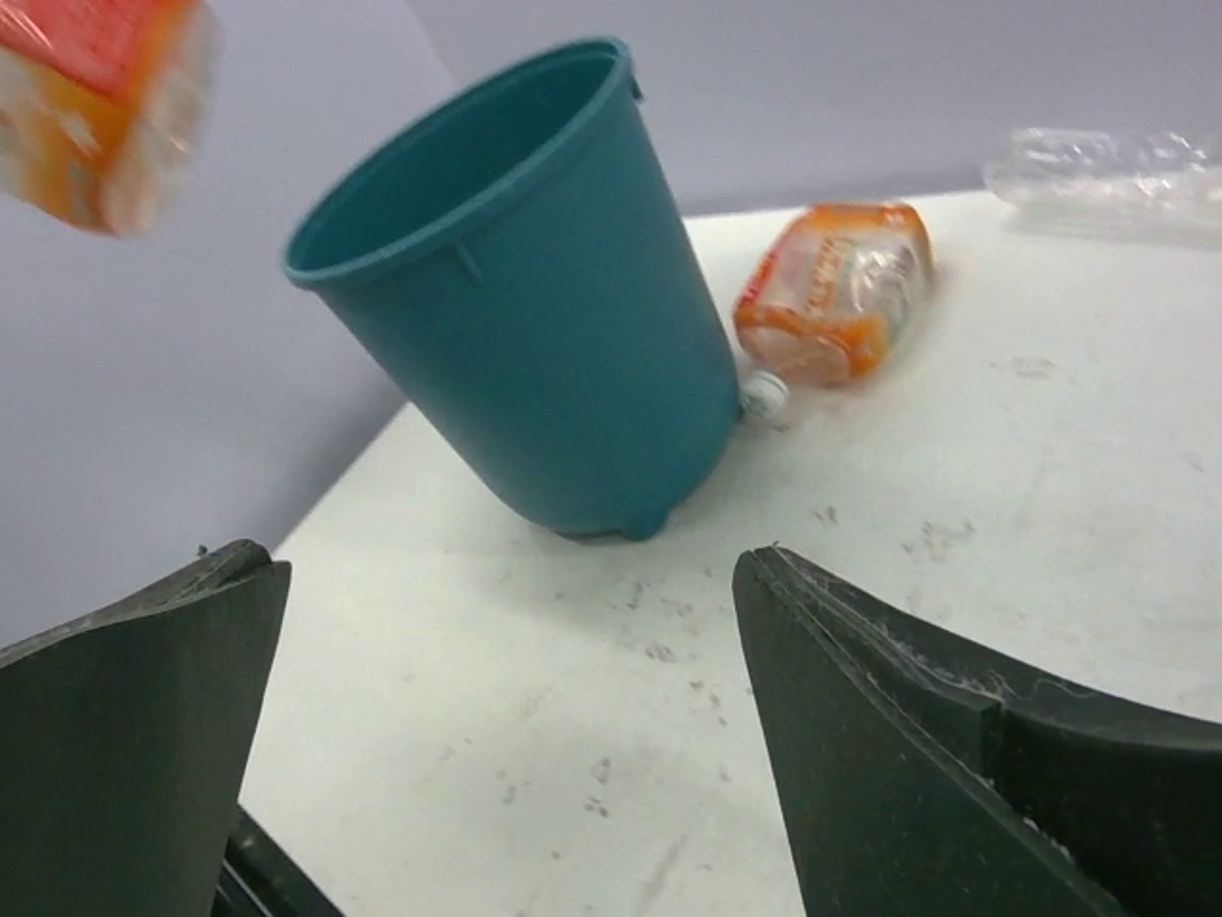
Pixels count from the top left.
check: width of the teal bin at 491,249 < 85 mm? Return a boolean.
false
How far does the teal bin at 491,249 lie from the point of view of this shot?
42.2 cm
